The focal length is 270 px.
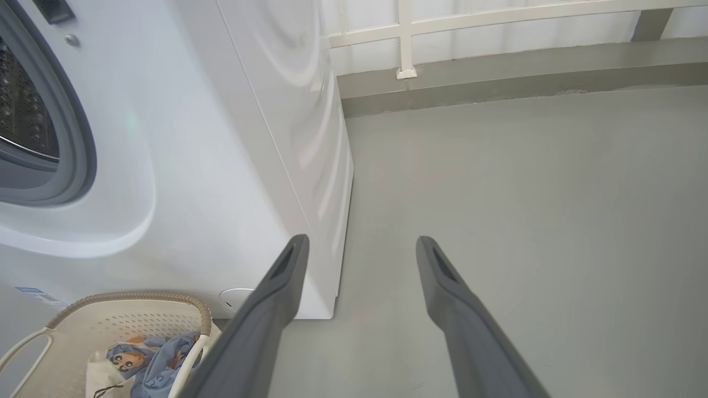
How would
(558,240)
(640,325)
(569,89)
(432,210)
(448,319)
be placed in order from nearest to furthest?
(448,319), (640,325), (558,240), (432,210), (569,89)

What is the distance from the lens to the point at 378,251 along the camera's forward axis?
52.3 centimetres

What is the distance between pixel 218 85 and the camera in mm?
187

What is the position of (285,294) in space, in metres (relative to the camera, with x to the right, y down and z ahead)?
(-0.019, 0.028, 0.078)

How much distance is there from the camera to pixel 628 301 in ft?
1.24

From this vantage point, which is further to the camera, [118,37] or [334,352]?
[334,352]

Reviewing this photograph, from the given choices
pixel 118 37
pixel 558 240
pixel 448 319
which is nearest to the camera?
pixel 448 319

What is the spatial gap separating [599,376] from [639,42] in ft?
3.70

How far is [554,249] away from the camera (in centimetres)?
46.0

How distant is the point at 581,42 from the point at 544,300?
1004mm

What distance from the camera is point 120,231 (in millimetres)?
322

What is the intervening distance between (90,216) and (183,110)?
0.24 metres

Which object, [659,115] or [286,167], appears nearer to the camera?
[286,167]

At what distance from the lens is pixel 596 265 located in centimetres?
42.6

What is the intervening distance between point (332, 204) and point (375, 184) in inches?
9.02

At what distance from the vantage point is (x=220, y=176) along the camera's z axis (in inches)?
9.16

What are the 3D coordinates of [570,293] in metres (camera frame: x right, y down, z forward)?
(0.326, 0.146, 0.402)

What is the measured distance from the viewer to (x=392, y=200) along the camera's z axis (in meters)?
0.62

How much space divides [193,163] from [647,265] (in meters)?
0.64

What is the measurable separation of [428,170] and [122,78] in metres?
0.60

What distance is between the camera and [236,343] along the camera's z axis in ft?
0.20

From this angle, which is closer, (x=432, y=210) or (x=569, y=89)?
(x=432, y=210)

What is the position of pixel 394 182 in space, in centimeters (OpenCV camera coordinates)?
(10.0, -3.5, 66.8)
